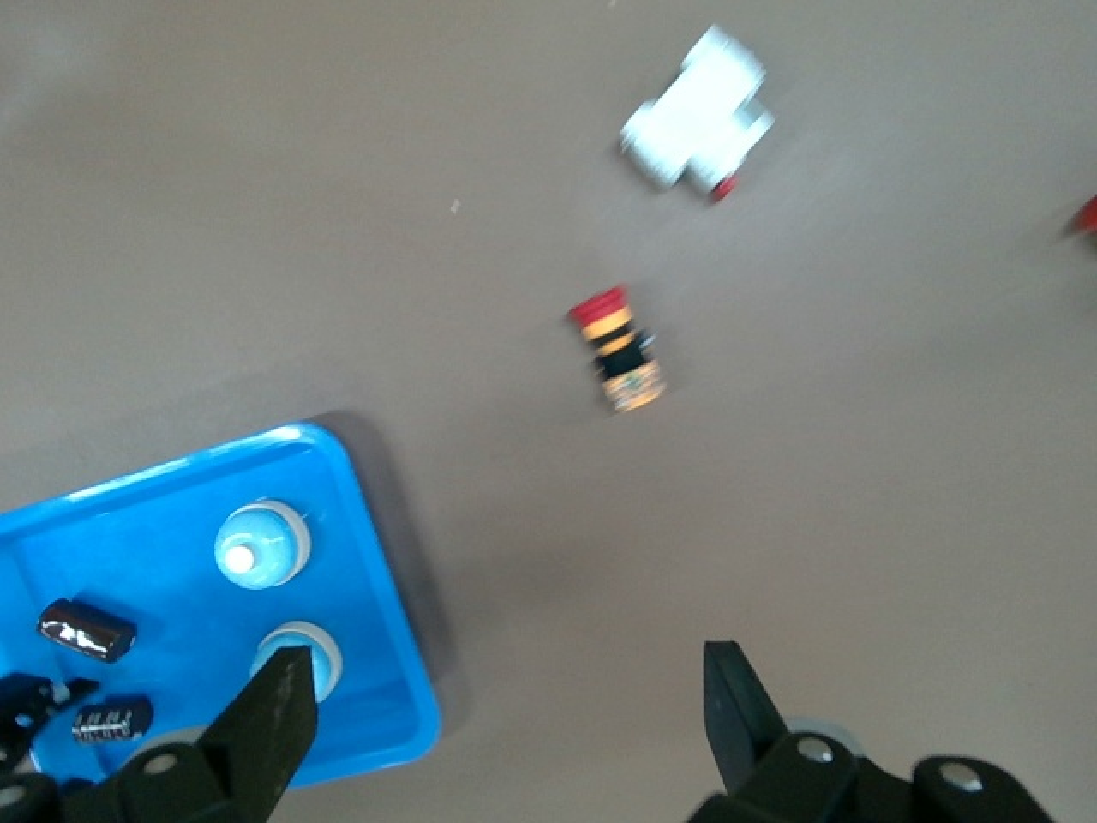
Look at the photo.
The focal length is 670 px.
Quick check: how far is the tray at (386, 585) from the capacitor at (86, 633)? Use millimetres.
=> 238 millimetres
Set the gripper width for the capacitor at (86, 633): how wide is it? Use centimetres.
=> 3.2 centimetres
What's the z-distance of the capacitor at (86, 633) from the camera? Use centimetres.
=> 49.1 centimetres
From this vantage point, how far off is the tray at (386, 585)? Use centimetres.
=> 46.5 centimetres
